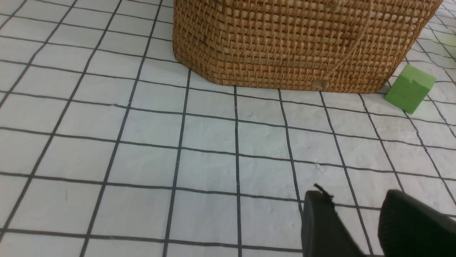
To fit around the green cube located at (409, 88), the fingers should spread 0.034 metres.
